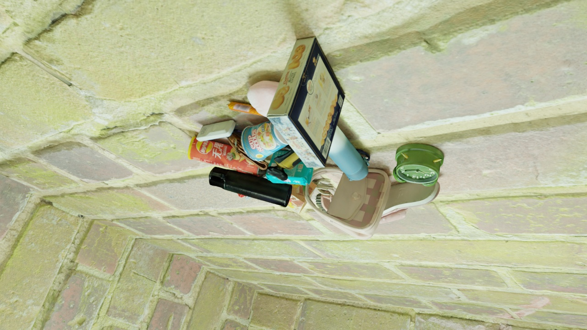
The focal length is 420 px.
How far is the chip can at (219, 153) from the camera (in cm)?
124.6
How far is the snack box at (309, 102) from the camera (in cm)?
81.1
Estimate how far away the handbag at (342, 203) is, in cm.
117.9
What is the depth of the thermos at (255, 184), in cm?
123.7
